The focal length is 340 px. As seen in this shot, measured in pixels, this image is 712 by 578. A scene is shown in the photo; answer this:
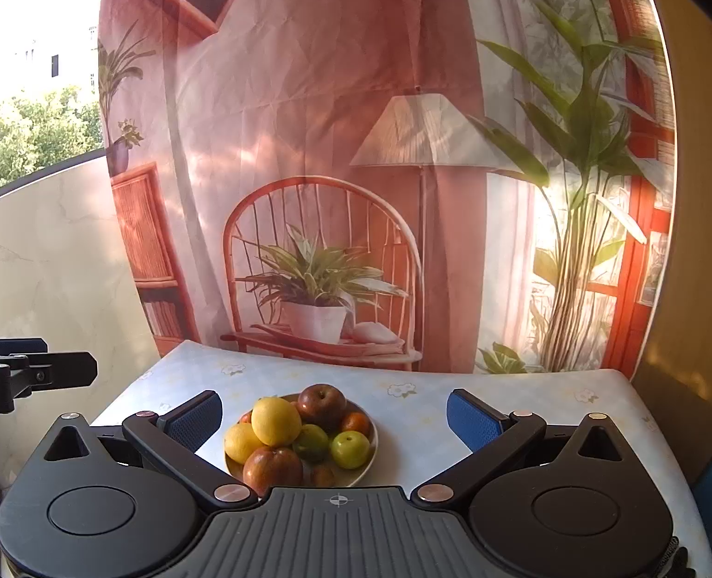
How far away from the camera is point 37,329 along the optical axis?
0.714 meters

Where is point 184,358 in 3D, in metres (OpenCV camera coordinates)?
(-0.347, 0.138, 0.628)

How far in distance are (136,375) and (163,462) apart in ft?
3.936

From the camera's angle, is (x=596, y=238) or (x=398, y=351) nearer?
(x=596, y=238)

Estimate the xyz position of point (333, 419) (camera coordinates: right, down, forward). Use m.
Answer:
(-0.028, 0.163, 0.411)

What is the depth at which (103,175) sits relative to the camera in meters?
0.781

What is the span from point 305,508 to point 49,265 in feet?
3.682

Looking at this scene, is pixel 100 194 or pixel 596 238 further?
pixel 100 194

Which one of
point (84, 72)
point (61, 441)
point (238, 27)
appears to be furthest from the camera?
point (84, 72)

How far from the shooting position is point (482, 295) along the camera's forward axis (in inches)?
23.33

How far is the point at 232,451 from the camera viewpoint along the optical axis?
0.353 metres

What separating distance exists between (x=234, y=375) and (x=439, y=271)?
40.2 centimetres

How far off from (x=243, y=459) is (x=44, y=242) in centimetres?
91.6

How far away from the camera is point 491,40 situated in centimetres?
40.0

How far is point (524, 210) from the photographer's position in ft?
1.683

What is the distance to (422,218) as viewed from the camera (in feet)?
1.825

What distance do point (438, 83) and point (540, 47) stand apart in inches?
7.47

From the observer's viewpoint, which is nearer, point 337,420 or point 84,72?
point 337,420

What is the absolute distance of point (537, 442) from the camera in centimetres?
7.4

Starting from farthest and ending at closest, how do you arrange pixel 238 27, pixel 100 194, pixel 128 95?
pixel 100 194
pixel 128 95
pixel 238 27

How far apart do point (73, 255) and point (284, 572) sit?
43.99 inches

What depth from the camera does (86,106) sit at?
11.232 ft

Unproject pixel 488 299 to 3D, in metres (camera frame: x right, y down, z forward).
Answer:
(0.239, 0.016, 0.593)
